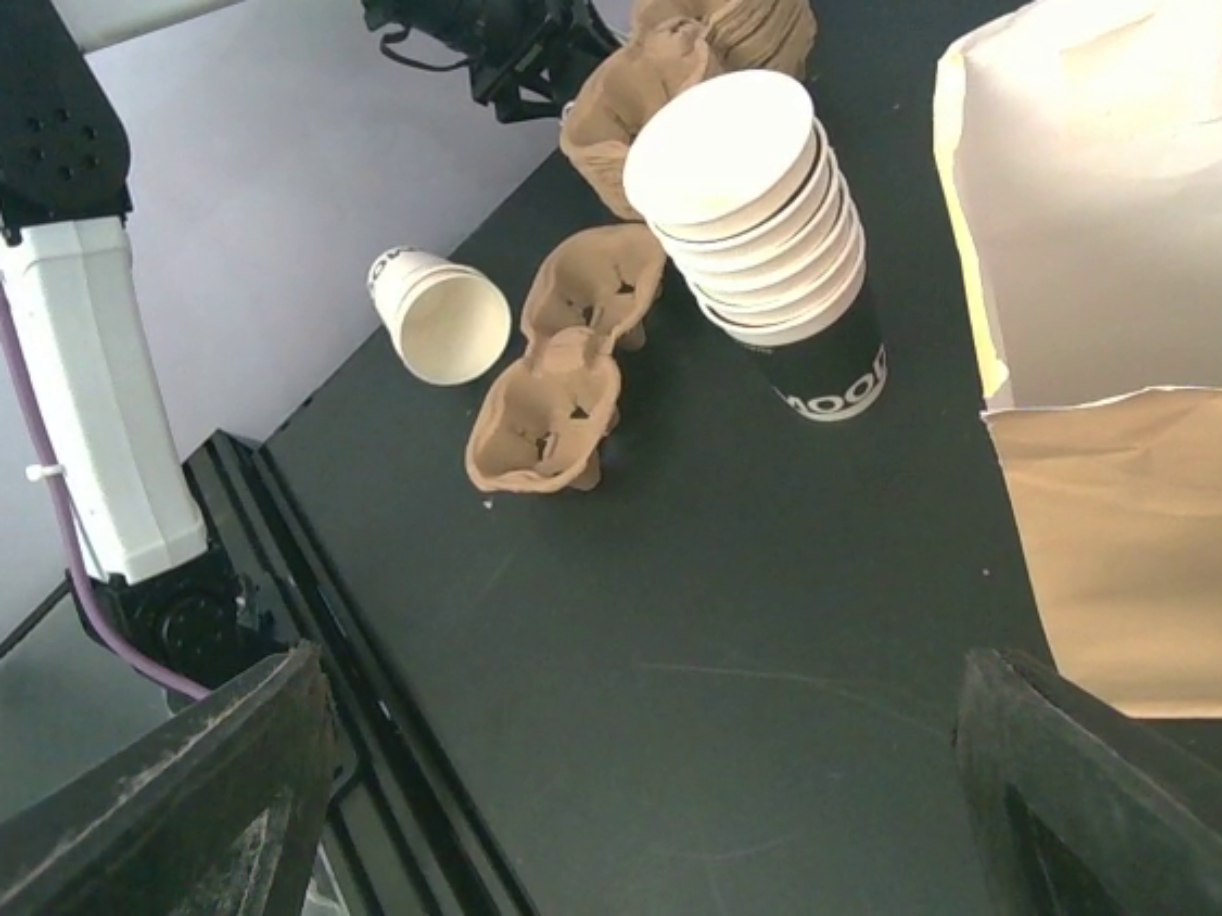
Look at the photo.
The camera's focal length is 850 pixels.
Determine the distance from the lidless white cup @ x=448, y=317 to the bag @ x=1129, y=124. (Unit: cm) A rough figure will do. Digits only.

48

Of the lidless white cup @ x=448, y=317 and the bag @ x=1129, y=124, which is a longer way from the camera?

lidless white cup

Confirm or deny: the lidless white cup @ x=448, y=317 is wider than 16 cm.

no

